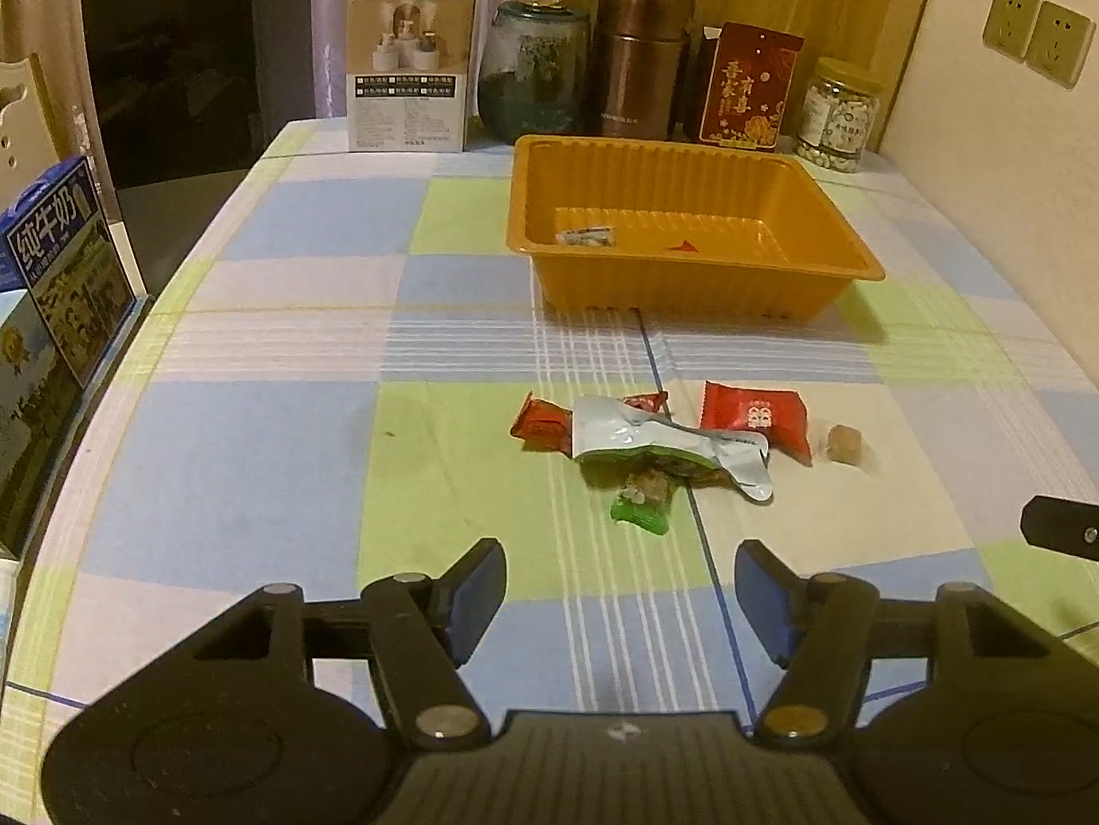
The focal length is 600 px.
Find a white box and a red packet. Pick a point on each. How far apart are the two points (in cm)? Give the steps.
White box: pixel (409, 32), depth ≈ 48.5 cm
Red packet: pixel (777, 414), depth ≈ 34.6 cm
Offset across the image ≈ 48.7 cm
Depth offset = 48.5 − 34.6 = 13.9 cm
Total distance = √(offset across the image² + depth offset²) = √(48.7² + 13.9²) = 50.6 cm
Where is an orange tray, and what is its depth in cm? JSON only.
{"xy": [631, 191], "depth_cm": 53.3}
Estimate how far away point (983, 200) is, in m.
0.619
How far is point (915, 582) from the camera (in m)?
0.298
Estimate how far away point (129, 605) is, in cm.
21.0
